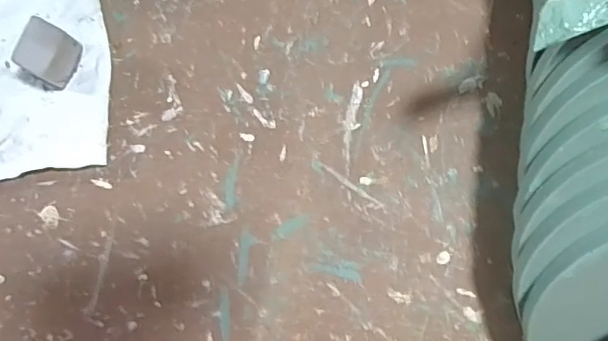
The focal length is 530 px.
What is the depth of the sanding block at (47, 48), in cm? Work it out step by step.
Edge pixels: (20, 35), (75, 72)
Actual span ≈ 4.2 cm
Span in the image = √((75 - 20)² + (72 - 35)²) = 66 px
Depth = focal length · actual span / span in the image = 530 · 4.2 / 66 = 33.7 cm
